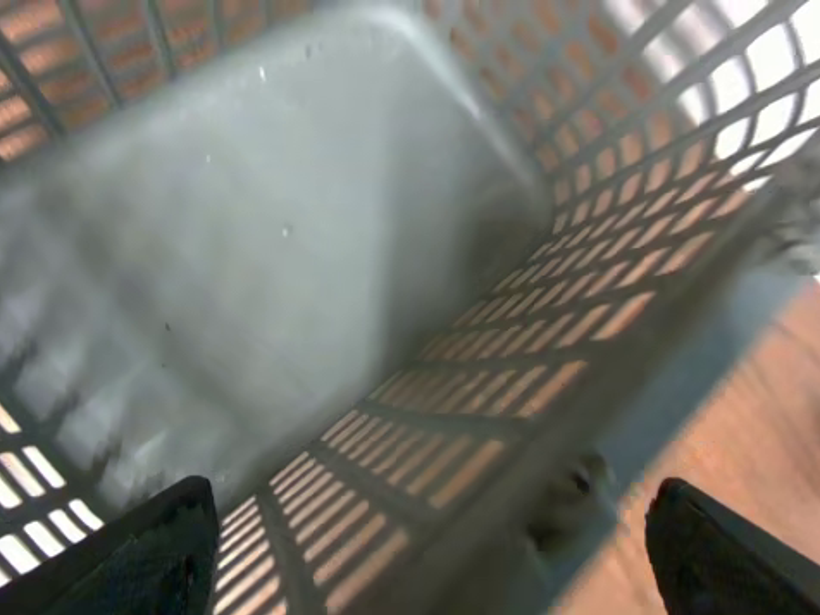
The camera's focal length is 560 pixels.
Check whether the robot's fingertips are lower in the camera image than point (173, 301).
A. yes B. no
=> A.
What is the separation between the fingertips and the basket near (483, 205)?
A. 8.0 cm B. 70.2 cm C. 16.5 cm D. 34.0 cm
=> D.
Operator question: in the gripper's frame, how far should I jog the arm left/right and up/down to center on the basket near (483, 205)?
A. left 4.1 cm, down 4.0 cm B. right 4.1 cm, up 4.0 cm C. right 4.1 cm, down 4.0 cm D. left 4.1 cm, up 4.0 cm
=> C.
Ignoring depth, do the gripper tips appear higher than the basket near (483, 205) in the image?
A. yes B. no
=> B.
